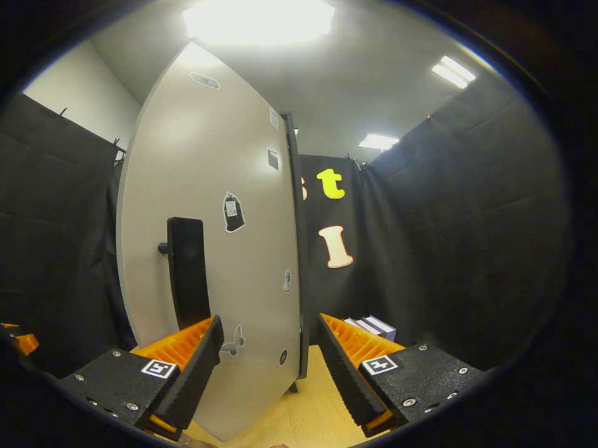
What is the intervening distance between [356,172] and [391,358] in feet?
5.20

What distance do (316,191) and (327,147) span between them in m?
2.21

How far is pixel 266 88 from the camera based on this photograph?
1.78 meters

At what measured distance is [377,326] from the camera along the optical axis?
528 mm

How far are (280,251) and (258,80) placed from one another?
90.20 inches

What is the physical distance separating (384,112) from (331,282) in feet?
8.54

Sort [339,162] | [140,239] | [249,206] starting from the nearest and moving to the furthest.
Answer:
1. [140,239]
2. [249,206]
3. [339,162]

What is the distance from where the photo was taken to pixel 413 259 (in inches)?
37.35

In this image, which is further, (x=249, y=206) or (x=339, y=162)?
(x=339, y=162)

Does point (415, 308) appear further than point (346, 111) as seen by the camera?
No

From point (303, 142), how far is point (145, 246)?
3242mm

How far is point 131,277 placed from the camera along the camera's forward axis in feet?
0.32

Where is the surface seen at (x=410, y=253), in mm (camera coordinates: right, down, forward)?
(628, 179, 983)

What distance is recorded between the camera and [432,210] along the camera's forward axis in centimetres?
83.6

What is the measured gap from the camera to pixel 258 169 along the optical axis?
30.0 centimetres

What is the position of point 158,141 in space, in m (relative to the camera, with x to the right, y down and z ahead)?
(-0.117, -0.083, 0.126)

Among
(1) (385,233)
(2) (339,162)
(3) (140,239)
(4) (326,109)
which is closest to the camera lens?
(3) (140,239)

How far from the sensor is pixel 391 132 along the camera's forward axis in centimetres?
266.1

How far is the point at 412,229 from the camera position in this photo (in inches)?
38.50

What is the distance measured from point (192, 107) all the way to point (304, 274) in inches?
15.91

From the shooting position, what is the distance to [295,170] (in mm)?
448

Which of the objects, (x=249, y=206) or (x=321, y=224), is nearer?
(x=249, y=206)

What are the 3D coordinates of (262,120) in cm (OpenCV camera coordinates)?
(-6.3, -23.1, 33.7)
